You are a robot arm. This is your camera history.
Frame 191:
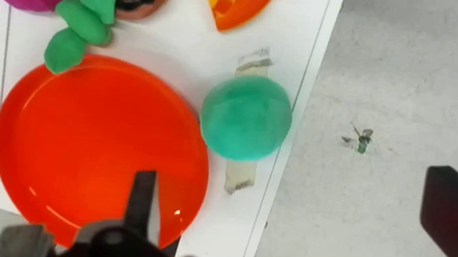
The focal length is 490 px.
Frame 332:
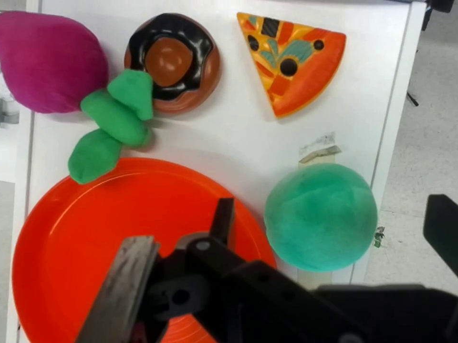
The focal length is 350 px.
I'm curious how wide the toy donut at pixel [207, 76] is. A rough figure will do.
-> 4 centimetres.
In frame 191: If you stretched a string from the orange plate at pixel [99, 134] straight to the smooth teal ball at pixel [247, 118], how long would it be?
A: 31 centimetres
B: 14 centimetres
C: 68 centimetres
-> B
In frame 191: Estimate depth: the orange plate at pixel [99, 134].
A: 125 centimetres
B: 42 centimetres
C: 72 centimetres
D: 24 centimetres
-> B
